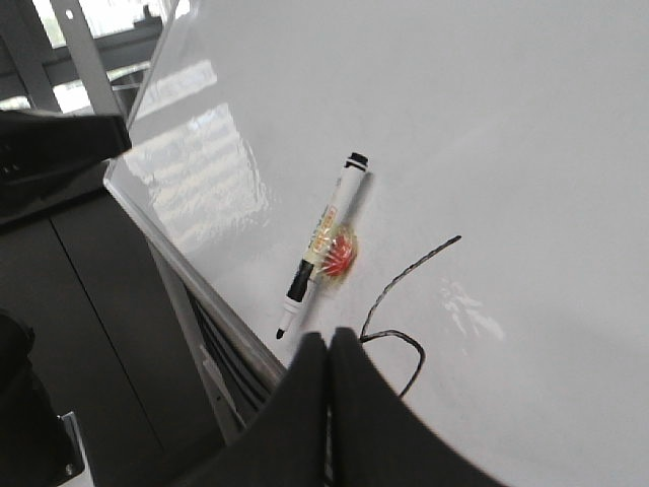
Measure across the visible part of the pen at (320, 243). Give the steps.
True size ≈ 13.8 cm
Edge pixels: (279, 338), (360, 154)
Apparent size = sqrt((360 - 279)^2 + (338 - 154)^2) = 201 px
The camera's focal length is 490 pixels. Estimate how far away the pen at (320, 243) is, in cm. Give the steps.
Distance = focal length * true size / apparent size = 490 * 13.8 / 201 = 33.6 cm
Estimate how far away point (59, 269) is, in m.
0.933
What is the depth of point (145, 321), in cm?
108.0
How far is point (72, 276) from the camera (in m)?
0.953
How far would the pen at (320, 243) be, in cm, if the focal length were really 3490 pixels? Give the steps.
Distance = focal length * true size / apparent size = 3490 * 13.8 / 201 = 239.6 cm
